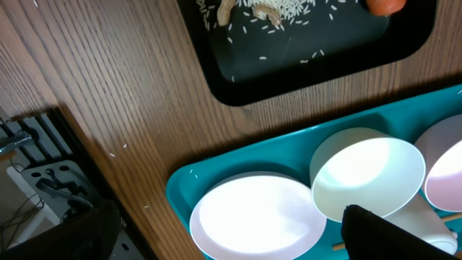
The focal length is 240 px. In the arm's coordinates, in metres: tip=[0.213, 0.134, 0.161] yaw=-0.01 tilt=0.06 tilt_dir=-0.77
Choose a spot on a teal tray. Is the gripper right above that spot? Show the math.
Teal tray: pixel (281, 154)
Where the gripper would land: (225, 94)
Offset right in the picture ≈ 0.070 m
Offset up in the picture ≈ -0.087 m
Picture right, in the arm's axes = (cos(yaw), sin(yaw)) = (cos(-0.01), sin(-0.01)) = (1.000, -0.010)
Picture up, in the arm's axes = (-sin(yaw), cos(yaw)) = (0.010, 1.000)
Move = offset right * picture right + offset up * picture up = 0.070 * (1.000, -0.010) + (-0.087) * (0.010, 1.000) = (0.069, -0.088) m
Target = tip + move = (0.213, 0.134) + (0.069, -0.088) = (0.282, 0.046) m
Length of the move = sqrt(0.069^2 + (-0.088)^2) = 0.112 m
Lined up (within 0.02 m)? 0.112 >= 0.02, so no
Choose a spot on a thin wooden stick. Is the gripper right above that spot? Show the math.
Thin wooden stick: pixel (450, 217)
Where the gripper would land: (225, 94)
Offset right in the picture ≈ 0.326 m
Offset up in the picture ≈ -0.195 m
Picture right, in the arm's axes = (cos(yaw), sin(yaw)) = (cos(-0.01), sin(-0.01)) = (1.000, -0.010)
Picture up, in the arm's axes = (-sin(yaw), cos(yaw)) = (0.010, 1.000)
Move = offset right * picture right + offset up * picture up = 0.326 * (1.000, -0.010) + (-0.195) * (0.010, 1.000) = (0.324, -0.198) m
Target = tip + move = (0.213, 0.134) + (0.324, -0.198) = (0.537, -0.064) m
Length of the move = sqrt(0.324^2 + (-0.198)^2) = 0.380 m
Lined up (within 0.02 m)? 0.380 >= 0.02, so no
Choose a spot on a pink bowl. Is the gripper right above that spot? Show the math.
Pink bowl: pixel (438, 144)
Where the gripper would land: (225, 94)
Offset right in the picture ≈ 0.224 m
Offset up in the picture ≈ -0.051 m
Picture right, in the arm's axes = (cos(yaw), sin(yaw)) = (cos(-0.01), sin(-0.01)) = (1.000, -0.010)
Picture up, in the arm's axes = (-sin(yaw), cos(yaw)) = (0.010, 1.000)
Move = offset right * picture right + offset up * picture up = 0.224 * (1.000, -0.010) + (-0.051) * (0.010, 1.000) = (0.223, -0.053) m
Target = tip + move = (0.213, 0.134) + (0.223, -0.053) = (0.436, 0.081) m
Length of the move = sqrt(0.223^2 + (-0.053)^2) = 0.229 m
Lined up (within 0.02 m)? 0.229 >= 0.02, so no
